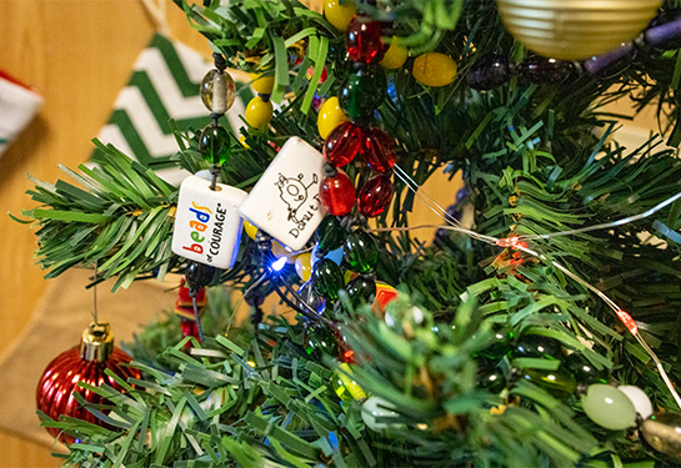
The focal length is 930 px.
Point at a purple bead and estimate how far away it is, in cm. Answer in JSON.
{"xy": [609, 61], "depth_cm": 21.1}
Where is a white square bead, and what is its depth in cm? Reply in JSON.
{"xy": [289, 195], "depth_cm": 21.5}
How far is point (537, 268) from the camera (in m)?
0.203
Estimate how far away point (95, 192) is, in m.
0.234
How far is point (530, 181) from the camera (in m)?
0.226
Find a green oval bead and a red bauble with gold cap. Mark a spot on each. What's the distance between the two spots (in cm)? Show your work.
Green oval bead: at (609, 407), depth ≈ 17.9 cm
Red bauble with gold cap: at (84, 372), depth ≈ 26.9 cm
Gap in the image plane ≈ 12.6 cm
Depth gap = 26.9 - 17.9 = 9.0 cm
Distance = √(gap in the image plane² + depth gap²) = √(12.6² + 9.0²) = 15.5 cm
